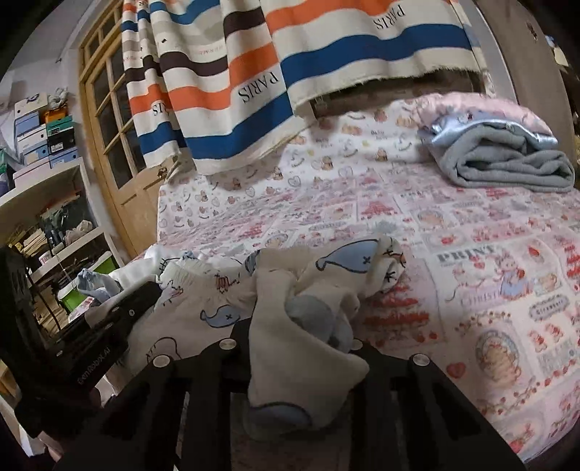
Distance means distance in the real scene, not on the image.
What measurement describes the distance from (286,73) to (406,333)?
462 millimetres

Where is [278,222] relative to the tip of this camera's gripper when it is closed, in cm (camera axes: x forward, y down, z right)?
(19.3, -6.8, -1.8)

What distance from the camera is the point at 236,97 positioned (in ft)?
1.290

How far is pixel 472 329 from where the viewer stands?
0.277ft

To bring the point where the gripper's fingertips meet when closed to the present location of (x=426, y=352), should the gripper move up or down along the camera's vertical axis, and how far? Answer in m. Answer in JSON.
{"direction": "down", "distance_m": 0.019}

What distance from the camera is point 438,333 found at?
95mm

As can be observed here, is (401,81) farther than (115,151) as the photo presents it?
No

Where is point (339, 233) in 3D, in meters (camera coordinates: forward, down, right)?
(0.229, -0.012, 0.051)

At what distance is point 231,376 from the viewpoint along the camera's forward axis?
66 mm

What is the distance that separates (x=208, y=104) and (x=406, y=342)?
583 millimetres

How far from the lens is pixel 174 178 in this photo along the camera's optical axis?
648 mm

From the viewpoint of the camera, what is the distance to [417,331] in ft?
0.335

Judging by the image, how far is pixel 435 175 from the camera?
315 millimetres

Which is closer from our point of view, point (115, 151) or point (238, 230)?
point (238, 230)

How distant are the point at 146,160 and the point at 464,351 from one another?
0.757m

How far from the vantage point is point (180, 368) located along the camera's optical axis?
0.066m

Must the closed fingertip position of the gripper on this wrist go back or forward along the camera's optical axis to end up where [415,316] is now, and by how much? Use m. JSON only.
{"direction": "back", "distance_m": 0.019}

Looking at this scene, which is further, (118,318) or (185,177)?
(185,177)

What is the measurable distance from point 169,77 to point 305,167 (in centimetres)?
44.5

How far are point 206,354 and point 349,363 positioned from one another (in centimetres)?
5.1

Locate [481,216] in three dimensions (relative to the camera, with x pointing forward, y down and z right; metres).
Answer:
(0.160, -0.028, 0.190)

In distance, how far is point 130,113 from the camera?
2.512ft

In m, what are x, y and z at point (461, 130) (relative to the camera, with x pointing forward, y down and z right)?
(0.217, -0.163, 0.245)

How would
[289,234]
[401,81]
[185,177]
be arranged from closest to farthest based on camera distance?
[289,234], [401,81], [185,177]

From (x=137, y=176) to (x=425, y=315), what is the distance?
123.9 cm

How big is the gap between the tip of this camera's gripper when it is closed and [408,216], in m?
0.162

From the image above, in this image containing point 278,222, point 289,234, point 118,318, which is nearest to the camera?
point 118,318
